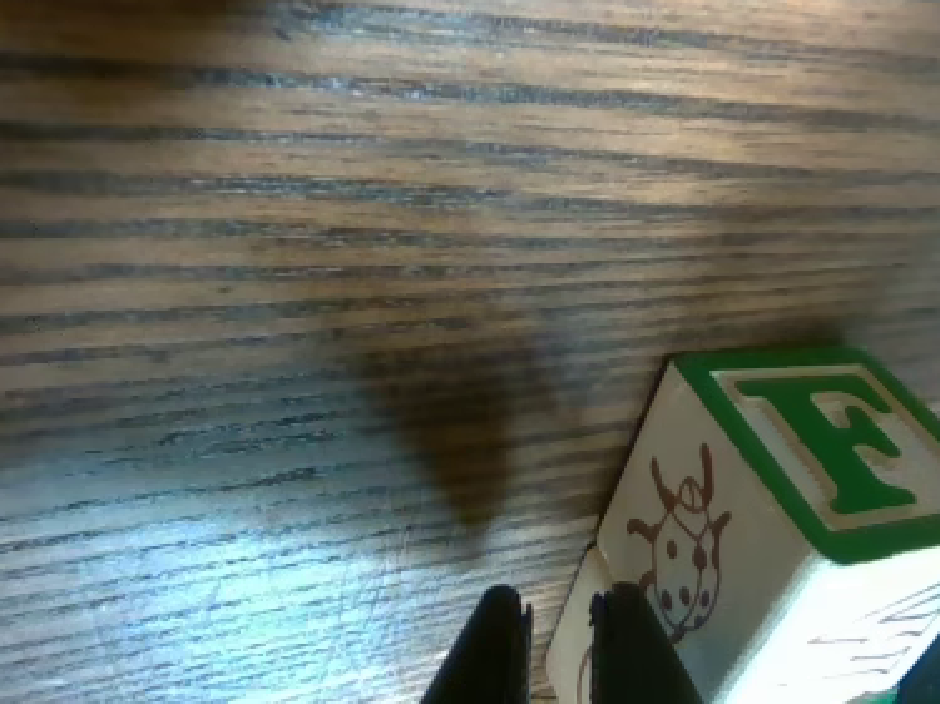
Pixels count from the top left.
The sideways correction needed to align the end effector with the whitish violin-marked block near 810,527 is 2.5cm right.
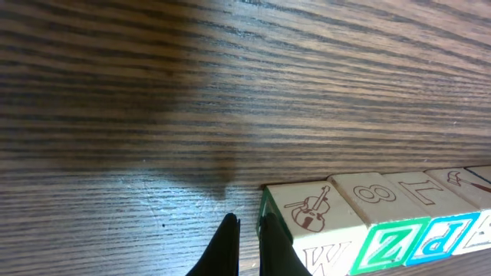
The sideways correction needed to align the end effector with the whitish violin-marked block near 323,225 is 2.9cm right.
